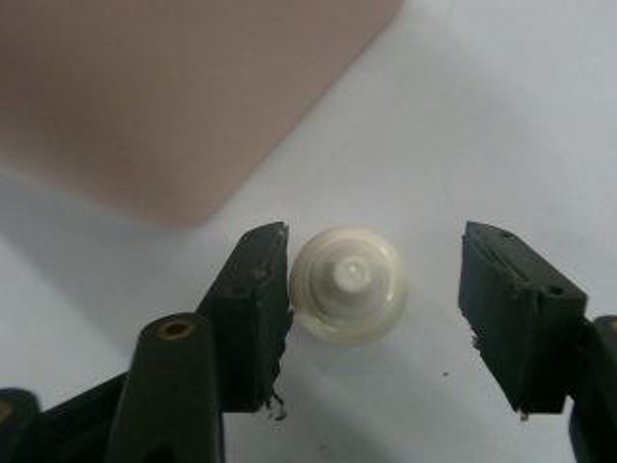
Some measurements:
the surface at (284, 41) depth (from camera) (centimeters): 11.7
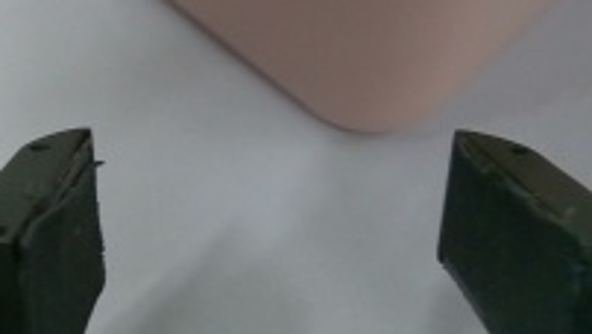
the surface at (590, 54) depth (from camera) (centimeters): 17.5
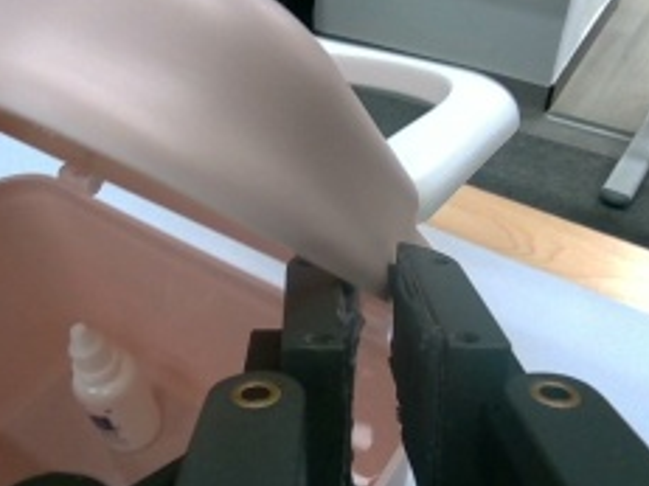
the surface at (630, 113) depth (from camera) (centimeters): 164.5
